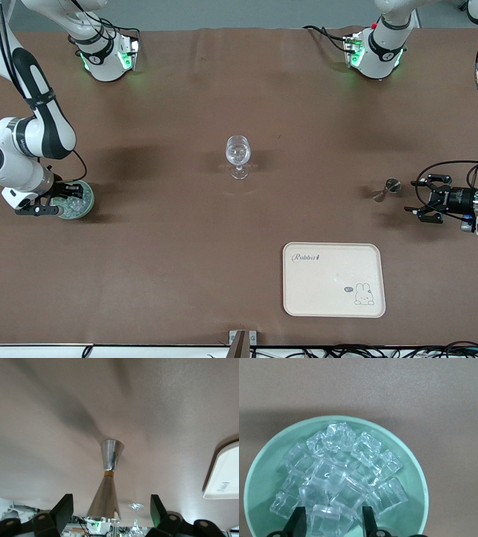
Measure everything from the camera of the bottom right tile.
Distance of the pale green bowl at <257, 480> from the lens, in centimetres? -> 14.8
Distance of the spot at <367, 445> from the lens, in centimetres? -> 16.0
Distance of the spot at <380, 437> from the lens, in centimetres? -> 15.4
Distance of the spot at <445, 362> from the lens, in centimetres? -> 18.0
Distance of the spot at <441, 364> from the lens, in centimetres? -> 18.0
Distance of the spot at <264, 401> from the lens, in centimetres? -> 17.9
